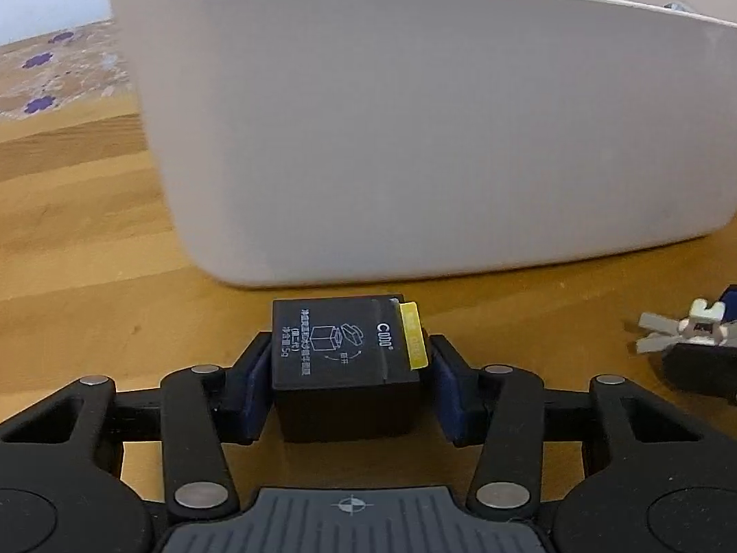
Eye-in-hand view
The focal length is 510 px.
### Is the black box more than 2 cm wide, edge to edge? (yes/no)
Yes.

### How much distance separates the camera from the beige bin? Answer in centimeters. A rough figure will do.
12 cm.

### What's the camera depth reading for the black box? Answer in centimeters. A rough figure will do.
12 cm.

